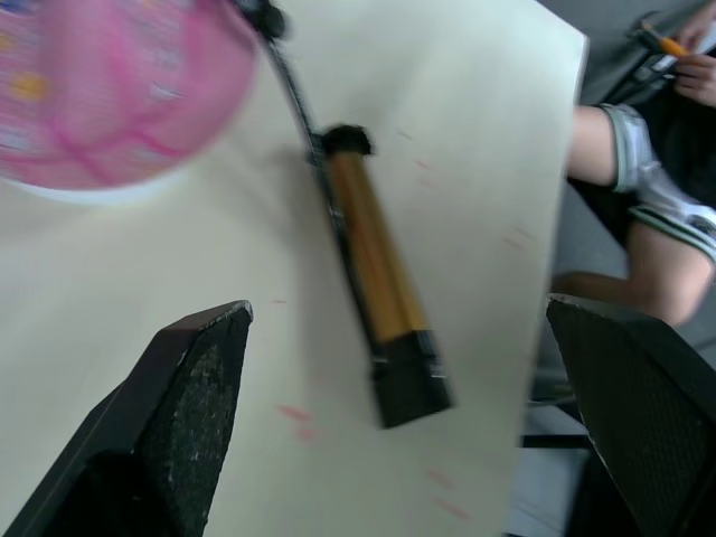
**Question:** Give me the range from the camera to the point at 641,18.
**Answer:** 88.7 cm

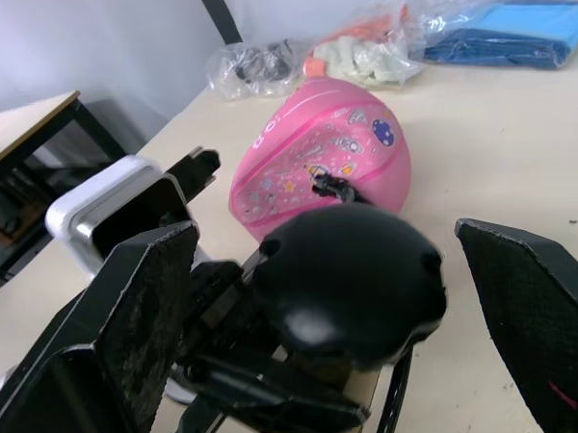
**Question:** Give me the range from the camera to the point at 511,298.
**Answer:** 7.9 cm

